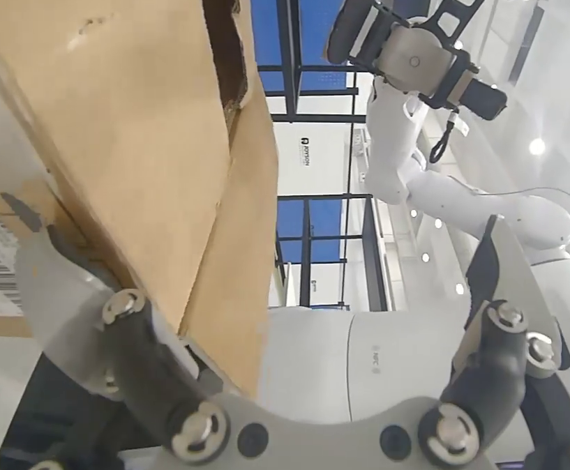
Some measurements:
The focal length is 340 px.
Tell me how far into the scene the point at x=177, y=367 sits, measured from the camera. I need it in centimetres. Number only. 7.4
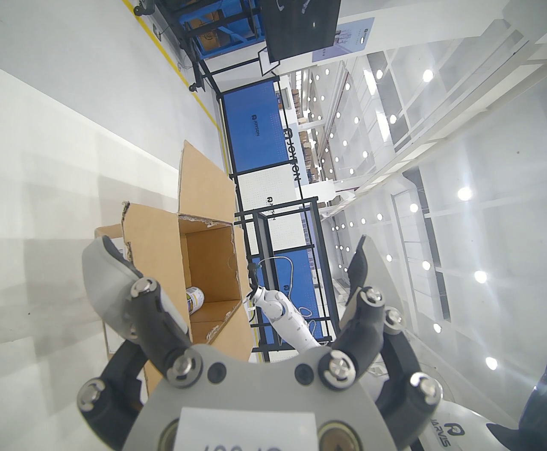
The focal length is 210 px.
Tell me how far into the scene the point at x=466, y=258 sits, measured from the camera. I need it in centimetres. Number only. 353.4
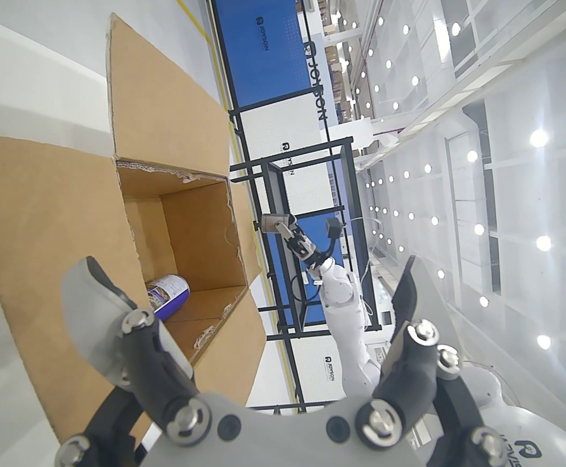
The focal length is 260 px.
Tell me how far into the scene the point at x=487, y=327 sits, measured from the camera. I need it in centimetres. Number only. 434.9
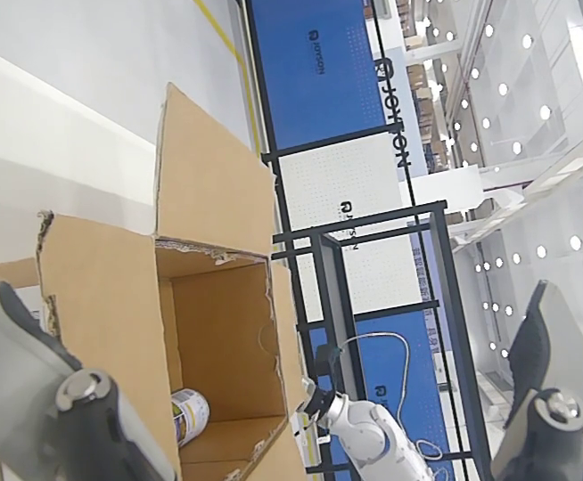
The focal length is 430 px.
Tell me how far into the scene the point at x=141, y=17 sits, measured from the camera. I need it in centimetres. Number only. 211.8
